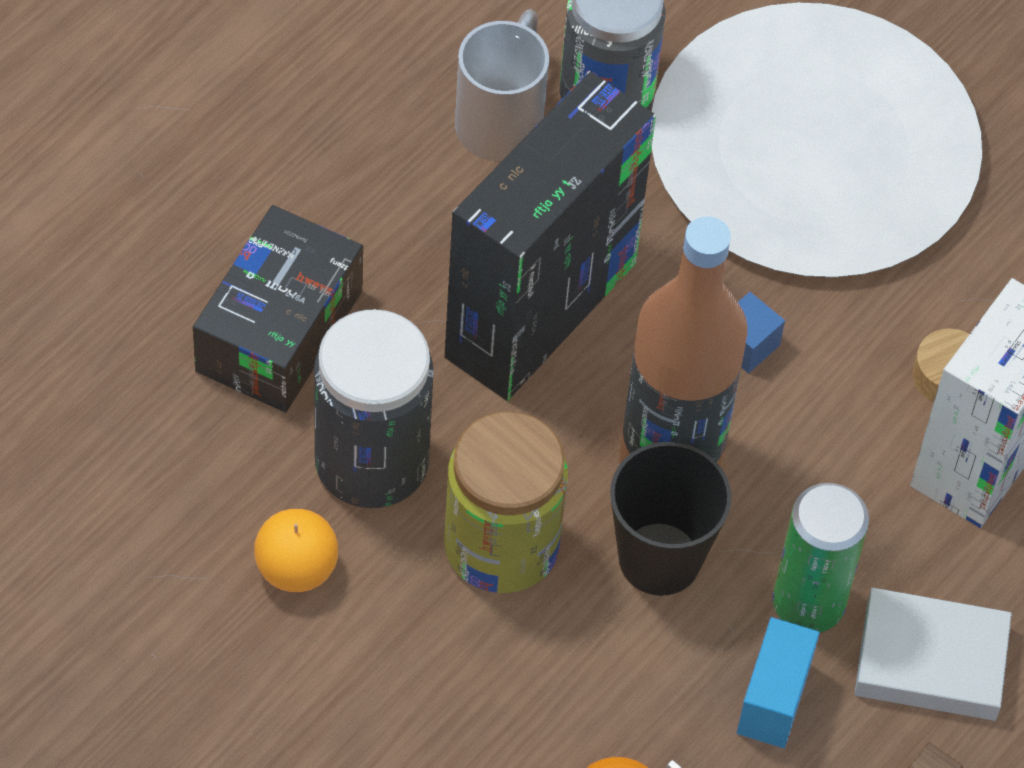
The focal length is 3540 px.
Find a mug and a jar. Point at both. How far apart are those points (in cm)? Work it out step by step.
Mug: at (500, 86), depth ≈ 276.3 cm
Jar: at (373, 409), depth ≈ 245.3 cm
Gap in the image plane ≈ 26.5 cm
Depth gap = 276.3 - 245.3 = 31.0 cm
Total distance = √(gap in the image plane² + depth gap²) = √(26.5² + 31.0²) = 40.8 cm
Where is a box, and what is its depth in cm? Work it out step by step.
Position in the image: (277, 308)
Edge pixels: (228, 386), (326, 229)
Apparent size = √((326 - 228)² + (386 - 229)²) = 185 px
Actual size ≈ 13.7 cm
Distance = focal length × actual size / apparent size = 3540 × 13.7 / 185 = 262.2 cm
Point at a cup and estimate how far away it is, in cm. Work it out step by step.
Position in the image: (667, 514)
Edge pixels: (627, 580), (694, 447)
Apparent size = √((694 - 627)² + (580 - 447)²) = 149 px
Actual size ≈ 11.1 cm
Distance = focal length × actual size / apparent size = 3540 × 11.1 / 149 = 263.7 cm
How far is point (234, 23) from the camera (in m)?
2.79
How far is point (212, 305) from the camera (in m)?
2.58
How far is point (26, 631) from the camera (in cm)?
251.0
